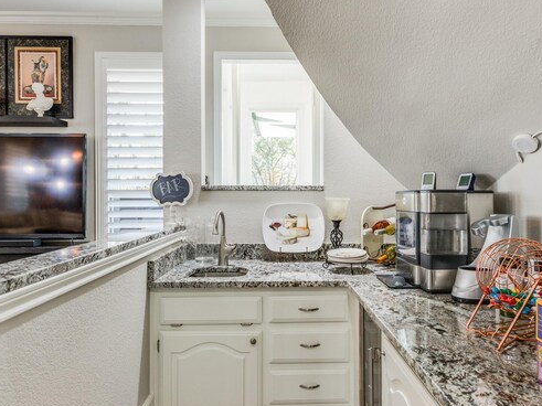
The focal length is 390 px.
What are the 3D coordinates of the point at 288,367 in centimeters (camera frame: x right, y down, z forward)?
(9, 79, 190)

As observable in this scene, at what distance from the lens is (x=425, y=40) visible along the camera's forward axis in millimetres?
1522

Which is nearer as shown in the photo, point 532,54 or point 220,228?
point 532,54

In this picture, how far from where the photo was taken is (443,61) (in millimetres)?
1572

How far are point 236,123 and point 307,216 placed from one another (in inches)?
71.1

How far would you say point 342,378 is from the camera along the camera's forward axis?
6.19 ft

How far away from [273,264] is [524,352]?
5.03ft

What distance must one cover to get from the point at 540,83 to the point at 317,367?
157 cm

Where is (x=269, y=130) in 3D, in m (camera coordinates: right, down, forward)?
(-0.01, -0.80, 4.32)

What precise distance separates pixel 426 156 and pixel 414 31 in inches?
27.0

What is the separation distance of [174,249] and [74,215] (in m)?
1.39

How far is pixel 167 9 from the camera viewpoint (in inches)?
96.4

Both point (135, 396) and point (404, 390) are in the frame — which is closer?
point (404, 390)

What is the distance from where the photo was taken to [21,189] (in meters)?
3.20

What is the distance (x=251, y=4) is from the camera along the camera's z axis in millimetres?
2831

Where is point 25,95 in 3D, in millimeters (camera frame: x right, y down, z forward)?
(-2019, -891, 3322)

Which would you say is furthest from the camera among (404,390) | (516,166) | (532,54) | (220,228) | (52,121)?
(52,121)

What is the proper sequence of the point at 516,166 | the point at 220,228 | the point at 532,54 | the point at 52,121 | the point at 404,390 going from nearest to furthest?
the point at 404,390 < the point at 532,54 < the point at 516,166 < the point at 220,228 < the point at 52,121

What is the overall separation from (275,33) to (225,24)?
0.39 m

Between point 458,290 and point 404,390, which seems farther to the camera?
point 458,290

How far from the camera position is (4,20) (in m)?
3.32

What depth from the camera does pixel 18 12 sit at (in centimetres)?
326

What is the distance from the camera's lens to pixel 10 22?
3317 millimetres
